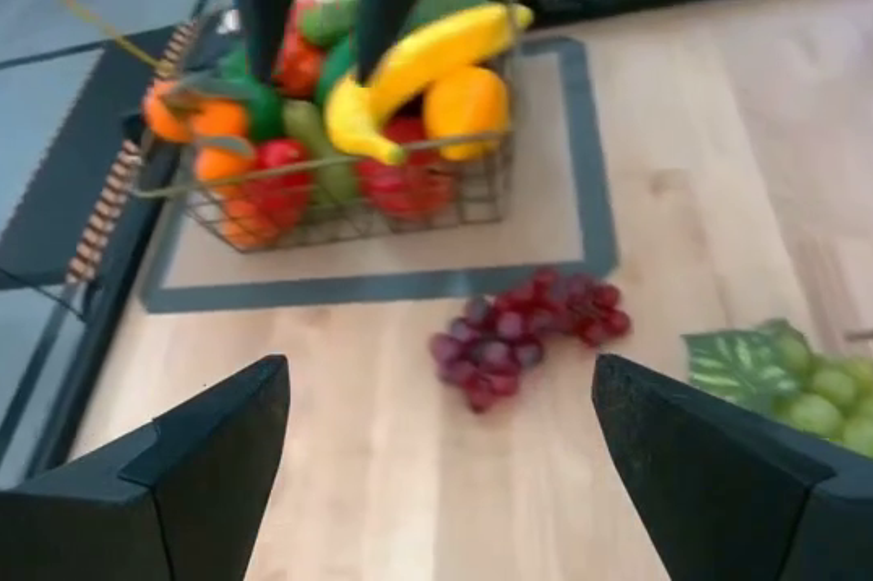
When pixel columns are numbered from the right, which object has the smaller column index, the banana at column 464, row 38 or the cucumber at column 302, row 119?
the banana
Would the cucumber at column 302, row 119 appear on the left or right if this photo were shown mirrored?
right
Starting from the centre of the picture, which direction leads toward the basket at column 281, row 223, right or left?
left
